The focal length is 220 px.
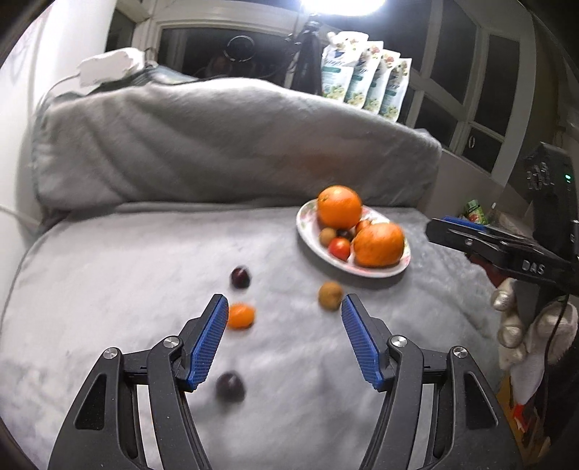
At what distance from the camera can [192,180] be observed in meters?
0.301

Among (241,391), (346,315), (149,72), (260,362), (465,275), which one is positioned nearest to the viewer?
(346,315)

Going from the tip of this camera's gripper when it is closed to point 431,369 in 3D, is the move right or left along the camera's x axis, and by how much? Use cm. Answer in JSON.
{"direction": "right", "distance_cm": 5.1}

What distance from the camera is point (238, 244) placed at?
289mm

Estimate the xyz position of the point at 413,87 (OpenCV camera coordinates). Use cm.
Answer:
(84.6, -100.9, 102.6)

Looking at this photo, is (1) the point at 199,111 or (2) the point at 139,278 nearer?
(2) the point at 139,278

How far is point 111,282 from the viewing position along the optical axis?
0.192 meters

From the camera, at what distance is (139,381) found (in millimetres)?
57

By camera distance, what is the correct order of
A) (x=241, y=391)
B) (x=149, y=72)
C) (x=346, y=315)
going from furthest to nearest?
(x=149, y=72), (x=241, y=391), (x=346, y=315)

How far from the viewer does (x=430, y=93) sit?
1.066m

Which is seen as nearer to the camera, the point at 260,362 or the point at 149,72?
the point at 260,362

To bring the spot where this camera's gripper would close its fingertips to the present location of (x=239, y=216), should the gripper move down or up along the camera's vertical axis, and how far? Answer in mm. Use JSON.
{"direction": "up", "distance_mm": 72}

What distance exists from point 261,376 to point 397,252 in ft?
0.695

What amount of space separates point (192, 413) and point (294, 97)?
0.386m

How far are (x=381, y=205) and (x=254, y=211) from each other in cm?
29.2

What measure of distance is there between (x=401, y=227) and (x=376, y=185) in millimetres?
103

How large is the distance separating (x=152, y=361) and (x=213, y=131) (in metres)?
0.278

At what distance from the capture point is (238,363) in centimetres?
16.7

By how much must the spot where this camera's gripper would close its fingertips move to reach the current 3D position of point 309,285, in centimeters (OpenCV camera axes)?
(2.9, 1.8, 12.6)

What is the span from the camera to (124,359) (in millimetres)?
61

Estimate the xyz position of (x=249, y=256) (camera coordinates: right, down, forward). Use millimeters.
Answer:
(-45, 21, 275)

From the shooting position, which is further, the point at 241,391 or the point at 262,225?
the point at 262,225

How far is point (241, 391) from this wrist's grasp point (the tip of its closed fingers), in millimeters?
86

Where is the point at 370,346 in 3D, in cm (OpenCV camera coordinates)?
(3.1, 3.9, 7.0)

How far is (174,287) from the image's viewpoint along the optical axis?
8.45 inches

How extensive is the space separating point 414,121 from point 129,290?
5.556ft

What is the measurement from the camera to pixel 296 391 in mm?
154
